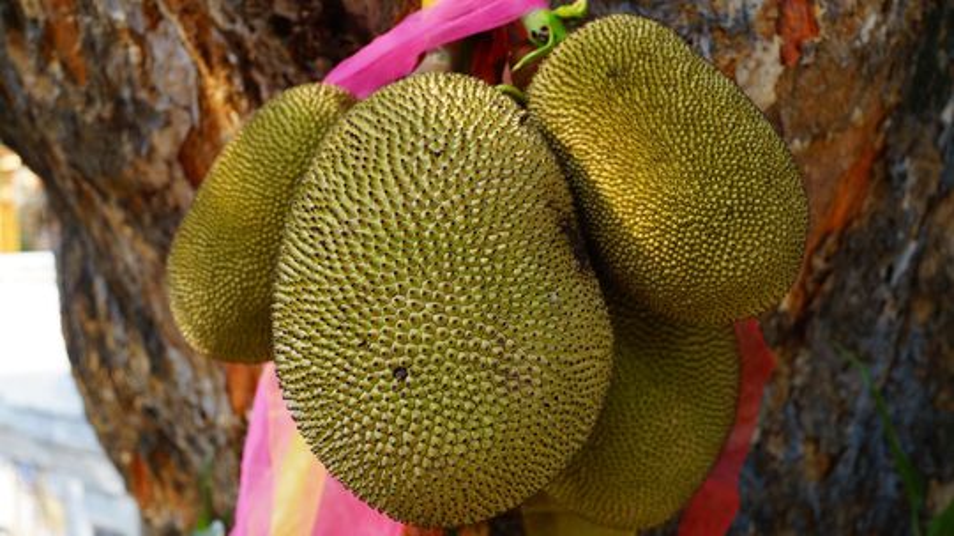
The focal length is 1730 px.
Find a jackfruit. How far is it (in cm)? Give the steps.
Position in the image: (440, 306)
Edge pixels: (419, 76), (458, 522)
Size in the image = √((458 − 419)² + (522 − 76)²) = 448 px
Real size ≈ 38.0 cm
Distance from the camera = focal length × real size ÷ size in the image = 1730 × 38.0 ÷ 448 = 146.7 cm
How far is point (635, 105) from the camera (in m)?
1.61
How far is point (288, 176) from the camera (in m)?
1.77
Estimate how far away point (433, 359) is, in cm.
141.9
